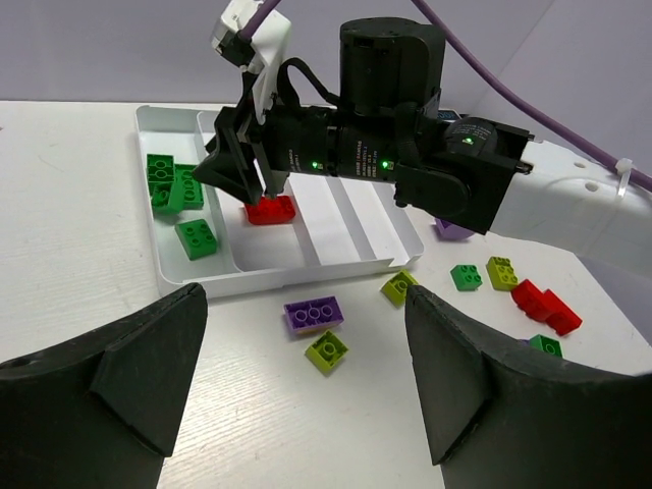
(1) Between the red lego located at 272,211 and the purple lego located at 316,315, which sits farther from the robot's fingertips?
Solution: The red lego.
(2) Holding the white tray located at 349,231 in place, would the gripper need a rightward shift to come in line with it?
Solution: Yep.
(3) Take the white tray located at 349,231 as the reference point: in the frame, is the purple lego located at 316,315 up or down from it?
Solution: Down.
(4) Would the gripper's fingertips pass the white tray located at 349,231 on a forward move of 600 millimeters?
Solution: Yep.
